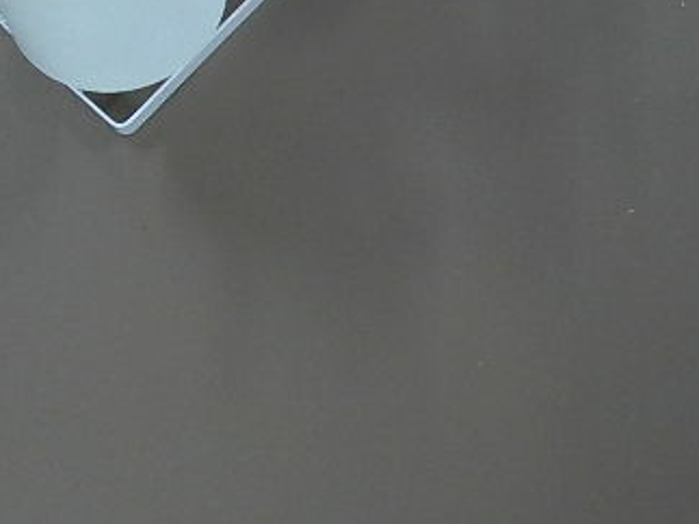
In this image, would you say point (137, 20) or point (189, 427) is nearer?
point (137, 20)

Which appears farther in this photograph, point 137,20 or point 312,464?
point 312,464

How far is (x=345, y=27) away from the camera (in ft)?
1.39

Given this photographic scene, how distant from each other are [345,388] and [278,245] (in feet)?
0.21

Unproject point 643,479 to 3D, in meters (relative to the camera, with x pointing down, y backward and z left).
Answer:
(0.089, -0.412, -0.120)

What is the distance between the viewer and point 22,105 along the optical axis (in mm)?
414

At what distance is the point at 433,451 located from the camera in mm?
409

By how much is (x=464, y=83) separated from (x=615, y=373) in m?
0.14

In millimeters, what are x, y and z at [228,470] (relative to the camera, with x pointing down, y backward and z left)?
(83, -405, 48)

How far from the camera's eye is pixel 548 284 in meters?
0.42

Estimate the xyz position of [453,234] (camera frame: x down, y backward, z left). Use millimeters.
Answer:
(-11, -418, -43)

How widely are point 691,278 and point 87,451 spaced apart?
0.26m

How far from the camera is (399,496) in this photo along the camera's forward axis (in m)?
0.41

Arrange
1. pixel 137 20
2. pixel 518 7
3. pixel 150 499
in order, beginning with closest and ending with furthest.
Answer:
pixel 137 20 → pixel 150 499 → pixel 518 7

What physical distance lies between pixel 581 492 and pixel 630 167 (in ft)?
0.45

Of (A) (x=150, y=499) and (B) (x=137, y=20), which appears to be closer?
(B) (x=137, y=20)

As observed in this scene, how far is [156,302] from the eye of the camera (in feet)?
1.34

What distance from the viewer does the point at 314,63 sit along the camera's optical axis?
1.384ft

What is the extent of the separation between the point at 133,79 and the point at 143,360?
123mm

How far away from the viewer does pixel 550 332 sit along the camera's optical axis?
0.42 m

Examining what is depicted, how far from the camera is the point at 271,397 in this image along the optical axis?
1.340ft

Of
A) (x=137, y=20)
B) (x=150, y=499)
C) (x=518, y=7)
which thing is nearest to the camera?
(x=137, y=20)

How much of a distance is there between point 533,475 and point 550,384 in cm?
3.7
